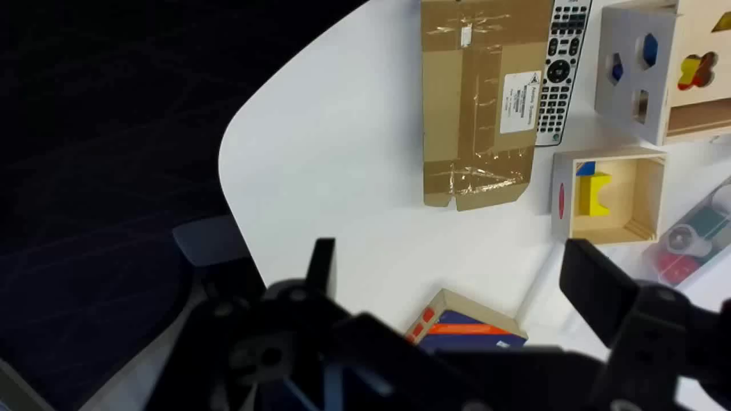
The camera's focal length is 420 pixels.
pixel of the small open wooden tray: <610, 235>
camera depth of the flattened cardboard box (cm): 53.8
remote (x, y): <563, 74>
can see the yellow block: Yes.
